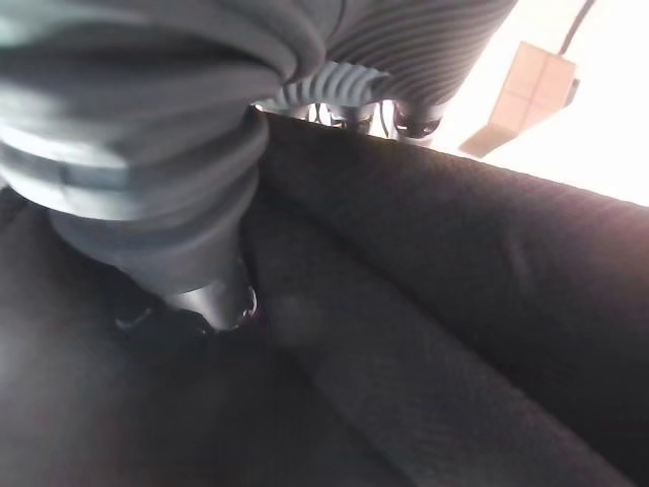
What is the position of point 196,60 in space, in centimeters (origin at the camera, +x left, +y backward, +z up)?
(1.3, -3.8, 2.4)

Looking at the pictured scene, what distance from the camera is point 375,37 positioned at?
0.189 feet

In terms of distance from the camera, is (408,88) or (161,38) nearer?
(161,38)

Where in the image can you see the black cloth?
[456,305]

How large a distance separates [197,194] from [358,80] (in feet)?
0.157

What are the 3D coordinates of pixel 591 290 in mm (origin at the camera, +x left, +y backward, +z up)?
(-49, -55, -5)

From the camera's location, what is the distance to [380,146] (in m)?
0.071

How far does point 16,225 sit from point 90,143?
0.128 feet

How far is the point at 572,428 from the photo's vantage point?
0.166ft

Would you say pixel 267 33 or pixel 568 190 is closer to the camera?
pixel 267 33

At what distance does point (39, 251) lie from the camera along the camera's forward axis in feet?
0.207

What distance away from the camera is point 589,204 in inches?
2.37

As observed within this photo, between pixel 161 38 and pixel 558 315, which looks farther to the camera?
pixel 558 315

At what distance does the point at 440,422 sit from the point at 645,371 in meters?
0.033

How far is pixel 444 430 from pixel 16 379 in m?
0.076

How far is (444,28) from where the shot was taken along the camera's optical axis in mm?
57

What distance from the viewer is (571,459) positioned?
0.046m

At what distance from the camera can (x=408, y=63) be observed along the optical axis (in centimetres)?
6.5
